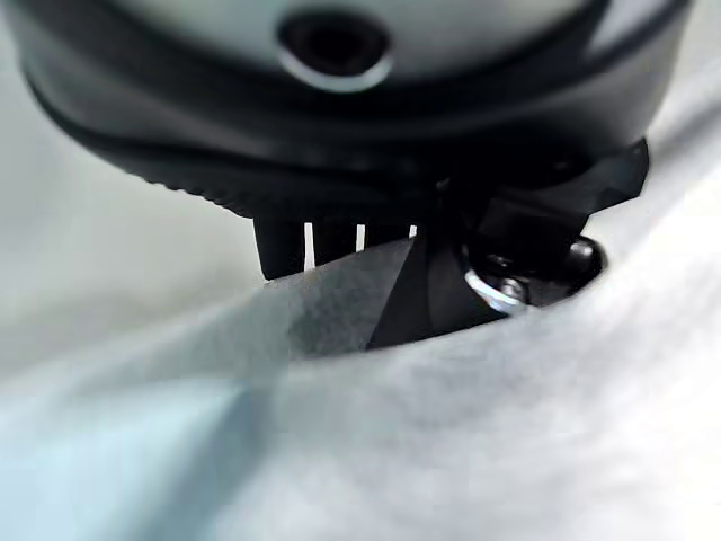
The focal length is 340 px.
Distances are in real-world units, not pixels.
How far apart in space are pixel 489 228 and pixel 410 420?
0.186 feet

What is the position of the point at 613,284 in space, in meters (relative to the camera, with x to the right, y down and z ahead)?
(0.075, 0.000, 0.108)

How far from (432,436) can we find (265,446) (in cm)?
4.9

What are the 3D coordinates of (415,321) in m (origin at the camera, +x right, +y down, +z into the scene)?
(0.010, 0.010, 0.087)

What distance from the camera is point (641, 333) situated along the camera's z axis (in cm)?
10.6

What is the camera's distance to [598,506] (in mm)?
77

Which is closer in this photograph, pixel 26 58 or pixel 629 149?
pixel 26 58

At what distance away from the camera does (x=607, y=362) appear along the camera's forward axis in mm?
93

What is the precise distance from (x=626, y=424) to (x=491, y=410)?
32 mm

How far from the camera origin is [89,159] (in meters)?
0.260

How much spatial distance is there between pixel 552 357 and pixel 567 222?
1.41 inches

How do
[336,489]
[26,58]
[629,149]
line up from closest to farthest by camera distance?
1. [26,58]
2. [629,149]
3. [336,489]

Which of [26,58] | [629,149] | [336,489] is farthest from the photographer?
[336,489]

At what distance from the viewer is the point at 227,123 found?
0.177 feet

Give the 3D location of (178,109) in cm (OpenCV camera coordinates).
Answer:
(-3.0, -2.6, 5.2)

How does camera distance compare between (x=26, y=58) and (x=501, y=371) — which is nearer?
(x=26, y=58)

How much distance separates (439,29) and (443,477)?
0.095 metres

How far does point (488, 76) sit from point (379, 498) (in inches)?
3.93

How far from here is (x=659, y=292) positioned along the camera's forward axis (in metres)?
0.115

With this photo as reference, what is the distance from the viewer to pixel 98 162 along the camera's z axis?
266 millimetres

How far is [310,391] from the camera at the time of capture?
0.103 meters

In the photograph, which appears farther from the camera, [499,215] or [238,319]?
[238,319]

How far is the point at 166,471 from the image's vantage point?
0.336 ft
